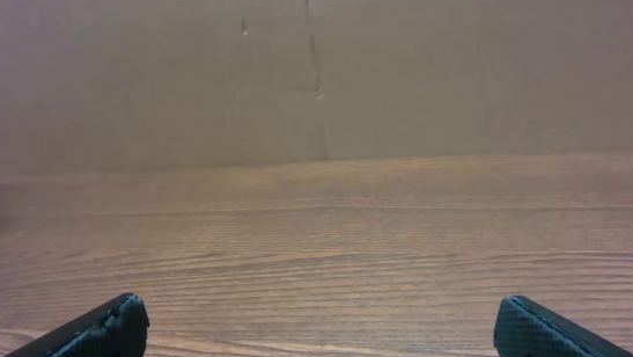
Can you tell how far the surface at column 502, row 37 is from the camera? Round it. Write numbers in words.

fifty-two centimetres

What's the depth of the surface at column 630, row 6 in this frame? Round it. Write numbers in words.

forty-eight centimetres

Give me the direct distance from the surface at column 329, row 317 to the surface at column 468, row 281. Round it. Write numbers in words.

fourteen centimetres

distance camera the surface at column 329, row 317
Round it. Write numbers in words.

thirty-three centimetres

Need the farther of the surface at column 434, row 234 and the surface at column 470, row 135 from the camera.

the surface at column 470, row 135

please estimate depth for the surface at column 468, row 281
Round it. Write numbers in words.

thirty-five centimetres

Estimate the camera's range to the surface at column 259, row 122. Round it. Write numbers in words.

sixty-three centimetres

